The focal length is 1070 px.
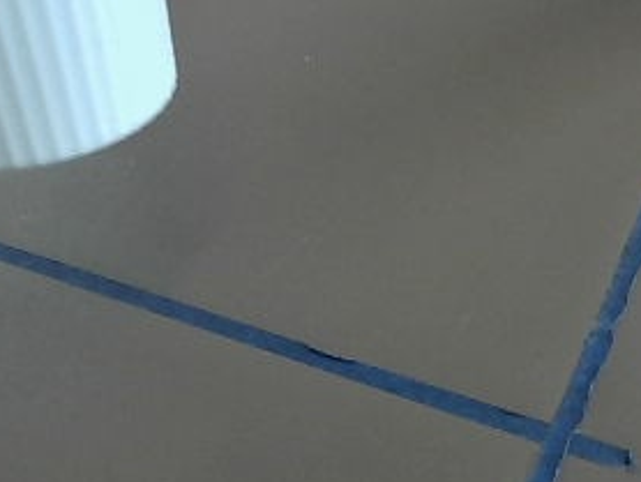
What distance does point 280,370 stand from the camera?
0.438 m

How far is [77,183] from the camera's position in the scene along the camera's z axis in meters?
0.547

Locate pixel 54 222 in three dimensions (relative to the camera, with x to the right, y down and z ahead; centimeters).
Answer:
(-13.2, -0.9, 52.5)

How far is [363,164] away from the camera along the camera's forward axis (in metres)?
0.533

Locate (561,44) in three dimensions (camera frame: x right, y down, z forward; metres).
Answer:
(0.134, -0.109, 0.591)

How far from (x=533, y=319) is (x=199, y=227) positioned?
165 millimetres

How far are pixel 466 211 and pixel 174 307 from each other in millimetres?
143

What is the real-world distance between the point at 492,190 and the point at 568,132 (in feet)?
0.190

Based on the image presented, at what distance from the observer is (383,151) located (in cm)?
53.9

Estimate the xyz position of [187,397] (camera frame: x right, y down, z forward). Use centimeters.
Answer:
(-5.4, 6.4, 43.3)

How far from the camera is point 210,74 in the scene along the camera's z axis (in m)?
0.608

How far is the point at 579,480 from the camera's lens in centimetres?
38.5

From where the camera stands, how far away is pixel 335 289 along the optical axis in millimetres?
470

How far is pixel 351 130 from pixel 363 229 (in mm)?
79

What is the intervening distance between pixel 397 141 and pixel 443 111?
0.034m

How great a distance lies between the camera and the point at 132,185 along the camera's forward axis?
0.540 meters

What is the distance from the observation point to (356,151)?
1.776 feet
